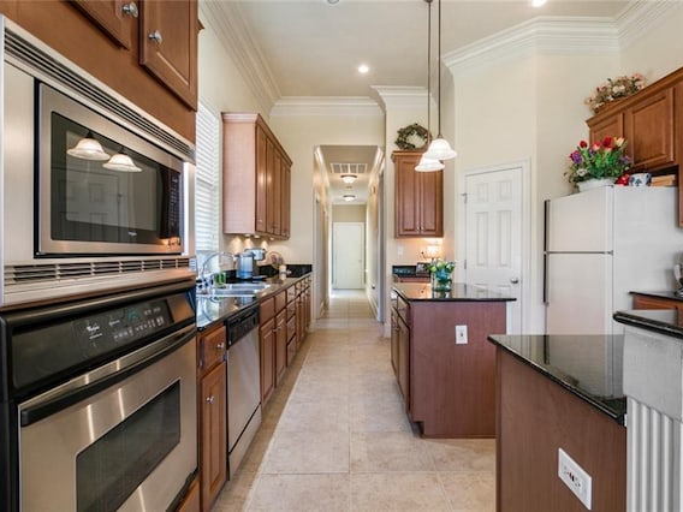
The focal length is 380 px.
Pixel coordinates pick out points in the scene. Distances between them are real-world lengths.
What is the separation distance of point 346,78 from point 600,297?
391 centimetres

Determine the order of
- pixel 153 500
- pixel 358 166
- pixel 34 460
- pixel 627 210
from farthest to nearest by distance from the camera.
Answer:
pixel 358 166 > pixel 627 210 > pixel 153 500 > pixel 34 460

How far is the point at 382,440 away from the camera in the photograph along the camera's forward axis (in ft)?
8.01

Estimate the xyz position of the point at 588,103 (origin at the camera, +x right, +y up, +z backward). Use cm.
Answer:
(245, 151, -366)

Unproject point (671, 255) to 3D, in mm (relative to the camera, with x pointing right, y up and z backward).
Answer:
(2513, 5, -2783)

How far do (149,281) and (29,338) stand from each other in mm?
420

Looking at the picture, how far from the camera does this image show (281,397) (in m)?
3.17

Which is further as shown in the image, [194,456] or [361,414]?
[361,414]

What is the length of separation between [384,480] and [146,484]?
52.5 inches

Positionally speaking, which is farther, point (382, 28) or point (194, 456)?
point (382, 28)

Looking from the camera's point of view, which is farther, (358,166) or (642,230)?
(358,166)

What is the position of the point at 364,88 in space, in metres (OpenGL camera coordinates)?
(0.33, 2.33, -5.27)

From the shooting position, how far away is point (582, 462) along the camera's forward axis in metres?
0.81

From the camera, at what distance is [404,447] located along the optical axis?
2348mm

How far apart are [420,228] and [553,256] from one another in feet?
6.50

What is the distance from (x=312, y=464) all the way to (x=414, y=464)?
0.58 meters

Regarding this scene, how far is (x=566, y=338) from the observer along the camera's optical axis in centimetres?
129

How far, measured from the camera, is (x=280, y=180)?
495cm

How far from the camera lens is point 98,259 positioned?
0.94 meters

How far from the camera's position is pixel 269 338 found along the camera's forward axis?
2816mm

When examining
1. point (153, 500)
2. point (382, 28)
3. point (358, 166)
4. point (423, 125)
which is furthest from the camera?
point (358, 166)

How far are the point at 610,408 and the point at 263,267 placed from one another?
15.1ft

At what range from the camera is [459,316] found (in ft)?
7.99
